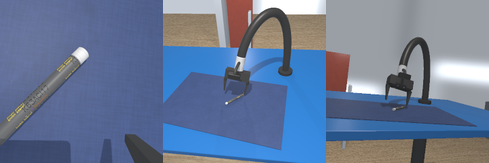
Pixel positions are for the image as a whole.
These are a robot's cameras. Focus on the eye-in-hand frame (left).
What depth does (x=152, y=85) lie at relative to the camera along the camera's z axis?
0.17 m

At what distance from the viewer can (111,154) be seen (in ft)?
0.51

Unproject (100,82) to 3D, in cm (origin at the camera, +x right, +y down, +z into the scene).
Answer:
(1.7, 0.1, 15.8)

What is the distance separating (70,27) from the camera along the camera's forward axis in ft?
0.51

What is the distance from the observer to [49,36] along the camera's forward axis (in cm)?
14.7

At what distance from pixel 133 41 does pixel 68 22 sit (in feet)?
0.23

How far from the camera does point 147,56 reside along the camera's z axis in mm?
176

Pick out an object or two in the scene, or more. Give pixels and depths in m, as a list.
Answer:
- marker (35, 100): 0.126 m

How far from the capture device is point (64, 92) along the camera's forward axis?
0.481 ft

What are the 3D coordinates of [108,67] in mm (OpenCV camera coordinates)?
(25, -14, 162)

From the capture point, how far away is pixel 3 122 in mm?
119

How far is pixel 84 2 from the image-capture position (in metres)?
0.16
